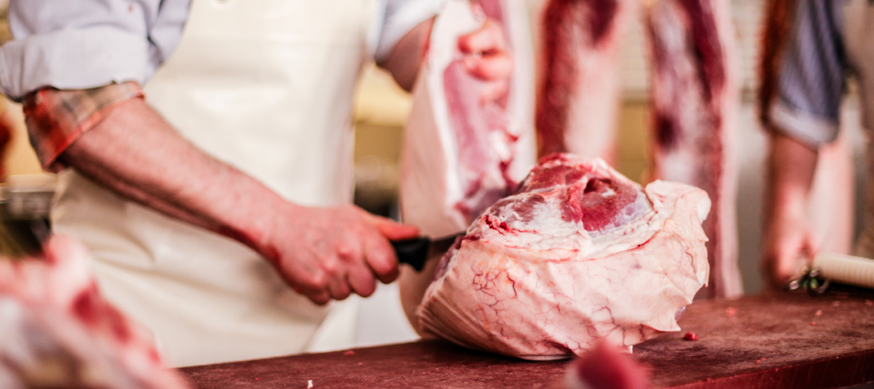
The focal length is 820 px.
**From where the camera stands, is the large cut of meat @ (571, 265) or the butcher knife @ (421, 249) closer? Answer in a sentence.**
The large cut of meat is in front.

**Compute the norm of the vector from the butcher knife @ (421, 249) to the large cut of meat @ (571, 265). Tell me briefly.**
Around 25.1 cm.

